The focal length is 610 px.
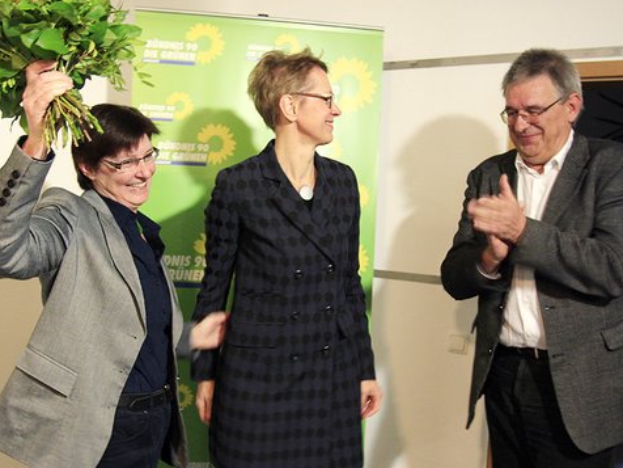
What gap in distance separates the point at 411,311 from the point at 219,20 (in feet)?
5.34

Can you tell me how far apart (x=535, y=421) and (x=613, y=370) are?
10.0 inches

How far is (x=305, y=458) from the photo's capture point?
177cm

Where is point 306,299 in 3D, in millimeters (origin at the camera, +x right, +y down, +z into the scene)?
(-14, 191, 1770)

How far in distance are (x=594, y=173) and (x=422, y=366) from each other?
1.51 meters

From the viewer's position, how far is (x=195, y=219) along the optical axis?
2594 millimetres

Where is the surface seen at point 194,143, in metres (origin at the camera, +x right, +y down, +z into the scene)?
(-0.51, -0.39, 2.59)

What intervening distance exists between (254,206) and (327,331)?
0.43m

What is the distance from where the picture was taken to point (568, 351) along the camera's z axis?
1.69m

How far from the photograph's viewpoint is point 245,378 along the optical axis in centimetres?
174

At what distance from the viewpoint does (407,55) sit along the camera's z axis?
9.84ft

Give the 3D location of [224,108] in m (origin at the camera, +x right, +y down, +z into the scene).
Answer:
(-0.38, -0.55, 2.62)

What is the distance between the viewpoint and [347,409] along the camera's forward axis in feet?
6.00

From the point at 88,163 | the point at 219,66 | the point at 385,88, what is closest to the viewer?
the point at 88,163

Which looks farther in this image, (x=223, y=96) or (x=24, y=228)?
(x=223, y=96)

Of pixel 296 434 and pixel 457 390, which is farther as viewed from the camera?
pixel 457 390

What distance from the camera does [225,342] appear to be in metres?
1.81

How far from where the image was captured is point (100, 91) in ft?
9.06

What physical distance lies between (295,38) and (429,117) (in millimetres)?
766

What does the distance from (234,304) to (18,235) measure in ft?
2.45

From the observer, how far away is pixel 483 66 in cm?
281

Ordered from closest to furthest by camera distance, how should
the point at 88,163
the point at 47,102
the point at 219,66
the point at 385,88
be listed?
the point at 47,102 < the point at 88,163 < the point at 219,66 < the point at 385,88

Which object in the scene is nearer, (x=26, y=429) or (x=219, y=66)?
(x=26, y=429)
